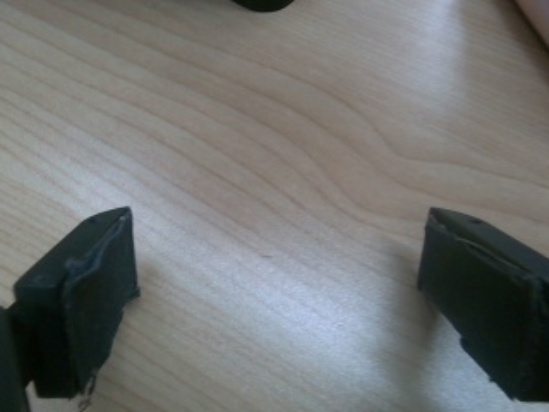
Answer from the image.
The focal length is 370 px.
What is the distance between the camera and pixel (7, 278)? 0.099 metres
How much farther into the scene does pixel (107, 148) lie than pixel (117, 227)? 0.043 metres
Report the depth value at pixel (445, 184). 0.122 metres
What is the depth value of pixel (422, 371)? 0.097 metres
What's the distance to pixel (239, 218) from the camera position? 0.112 metres
